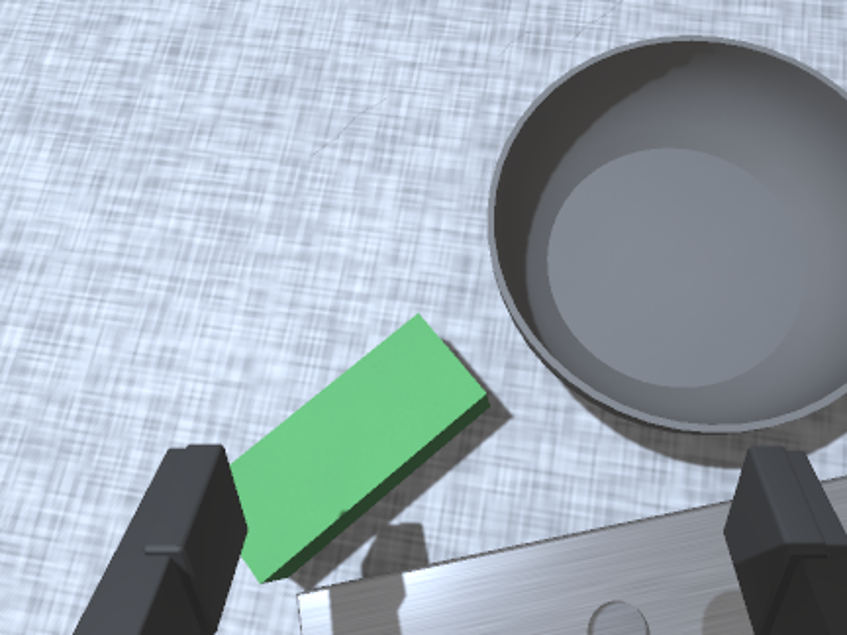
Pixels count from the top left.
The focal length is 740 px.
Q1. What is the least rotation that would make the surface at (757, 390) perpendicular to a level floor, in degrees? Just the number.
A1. 41

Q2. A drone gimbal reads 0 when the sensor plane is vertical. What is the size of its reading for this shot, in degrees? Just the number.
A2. 73

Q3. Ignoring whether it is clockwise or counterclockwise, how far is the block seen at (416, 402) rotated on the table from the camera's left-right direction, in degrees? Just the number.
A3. 39

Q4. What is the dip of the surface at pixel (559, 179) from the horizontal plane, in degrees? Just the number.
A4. 46

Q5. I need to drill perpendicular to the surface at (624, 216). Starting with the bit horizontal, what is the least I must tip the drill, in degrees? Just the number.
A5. 90

